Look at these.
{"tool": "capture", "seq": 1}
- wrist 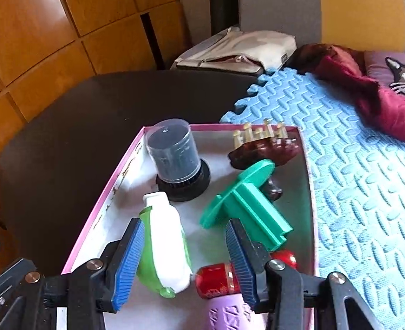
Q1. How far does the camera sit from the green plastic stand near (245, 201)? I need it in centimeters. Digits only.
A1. 15.6

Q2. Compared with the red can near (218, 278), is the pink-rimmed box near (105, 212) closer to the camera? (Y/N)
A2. N

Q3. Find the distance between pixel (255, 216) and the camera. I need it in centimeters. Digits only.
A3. 14.6

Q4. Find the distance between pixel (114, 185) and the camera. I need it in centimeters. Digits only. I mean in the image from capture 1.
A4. 21.2

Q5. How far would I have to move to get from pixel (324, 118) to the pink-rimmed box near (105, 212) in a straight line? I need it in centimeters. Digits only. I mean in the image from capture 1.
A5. 30.0

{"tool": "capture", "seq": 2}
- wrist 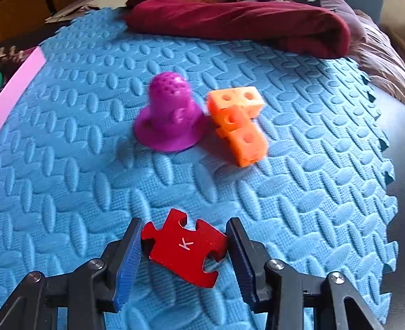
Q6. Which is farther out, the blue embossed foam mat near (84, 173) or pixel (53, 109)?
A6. pixel (53, 109)

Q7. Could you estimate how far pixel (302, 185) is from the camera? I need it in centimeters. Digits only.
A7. 14.9

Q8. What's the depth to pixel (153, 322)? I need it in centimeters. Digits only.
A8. 9.7

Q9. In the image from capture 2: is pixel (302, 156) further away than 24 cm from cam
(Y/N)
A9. N

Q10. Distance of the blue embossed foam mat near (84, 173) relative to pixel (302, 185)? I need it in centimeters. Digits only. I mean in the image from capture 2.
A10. 16.3

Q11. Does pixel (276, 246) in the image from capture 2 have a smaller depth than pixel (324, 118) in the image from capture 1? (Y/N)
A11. Y

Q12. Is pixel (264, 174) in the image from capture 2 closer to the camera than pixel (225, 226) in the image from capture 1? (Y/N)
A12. Y

